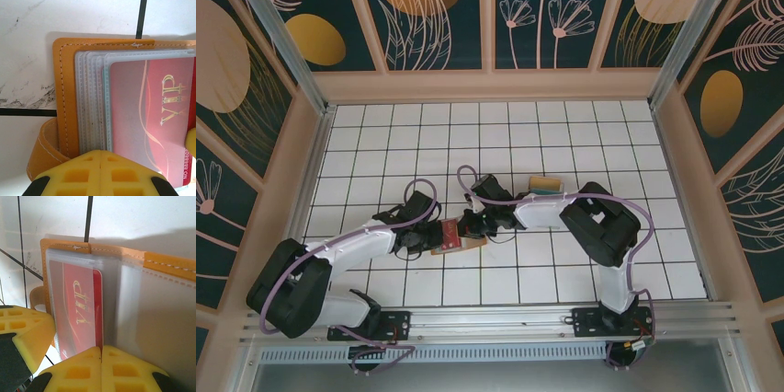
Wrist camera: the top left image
From this vantage point, how far off is the red card at pixel [153, 118], in inches? Digits only. 3.7
From this vantage point, how far off is the point at [38, 179], in inches? Digits only. 2.5
From this vantage point, how far off is the card holder at pixel [63, 81], in inches? Digits only. 3.3
From this vantage point, how far off is the point at [58, 114], in inches? Digits only. 3.4
From this vantage point, how far off is the point at [59, 47], in inches? Digits only. 3.2
From this vantage point, how far off is the point at [66, 68], in inches? Digits only. 3.3
What's the depth to the point at [148, 52], in inches? Digits only. 3.3
Work out how far the red card at pixel [153, 118] is from the point at [148, 52]. Give it in inches. Digits only. 1.4
